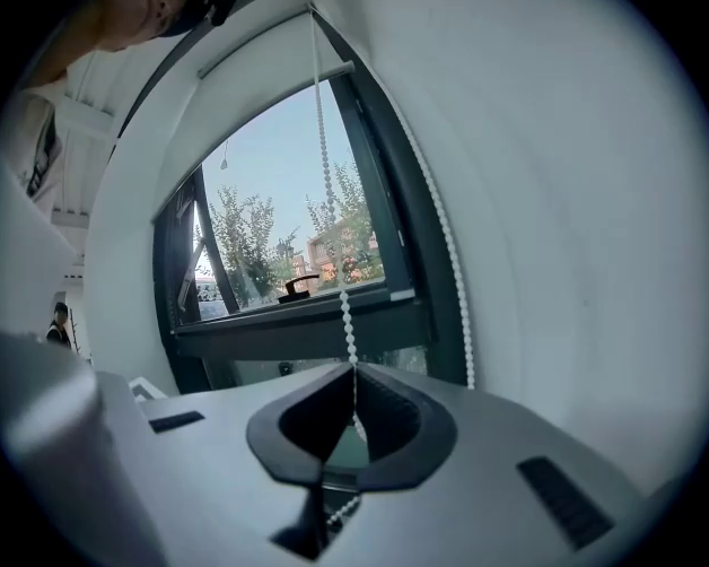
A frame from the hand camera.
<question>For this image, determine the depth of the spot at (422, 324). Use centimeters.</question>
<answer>22.4 cm</answer>
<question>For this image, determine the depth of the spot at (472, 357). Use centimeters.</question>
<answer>15.6 cm</answer>
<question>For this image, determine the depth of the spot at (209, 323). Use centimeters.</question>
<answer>32.4 cm</answer>
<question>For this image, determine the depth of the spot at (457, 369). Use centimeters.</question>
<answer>16.1 cm</answer>
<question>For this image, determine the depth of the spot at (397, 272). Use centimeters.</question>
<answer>21.4 cm</answer>
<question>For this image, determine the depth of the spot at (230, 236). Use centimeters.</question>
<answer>54.9 cm</answer>
